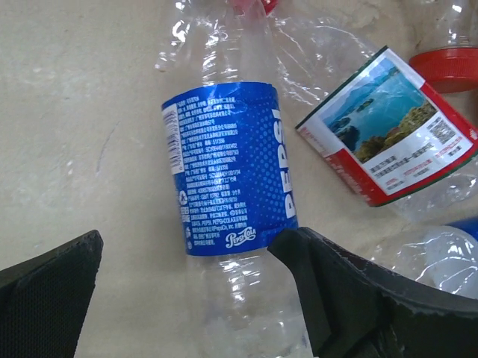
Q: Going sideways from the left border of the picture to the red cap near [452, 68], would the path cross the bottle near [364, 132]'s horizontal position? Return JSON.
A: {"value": "yes"}
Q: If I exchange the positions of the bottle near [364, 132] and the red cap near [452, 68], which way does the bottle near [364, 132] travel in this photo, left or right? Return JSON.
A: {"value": "right"}
